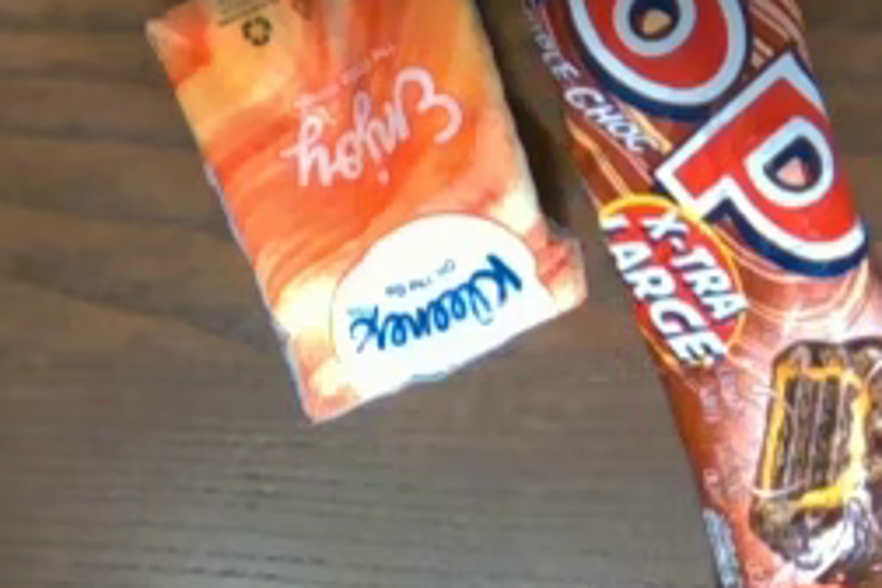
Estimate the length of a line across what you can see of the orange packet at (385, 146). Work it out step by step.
Real span ≈ 4.8 cm
Edges: (230, 211), (501, 98)
Span in the image = √((501 − 230)² + (211 − 98)²) = 294 px
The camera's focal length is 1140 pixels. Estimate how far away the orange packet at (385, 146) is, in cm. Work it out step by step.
Depth = focal length × real span ÷ span in the image = 1140 × 4.8 ÷ 294 = 18.6 cm
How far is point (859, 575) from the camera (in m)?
0.196
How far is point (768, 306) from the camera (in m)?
0.188
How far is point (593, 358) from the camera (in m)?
0.214
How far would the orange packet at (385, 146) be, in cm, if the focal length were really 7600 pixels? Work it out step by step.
Depth = focal length × real span ÷ span in the image = 7600 × 4.8 ÷ 294 = 124.1 cm
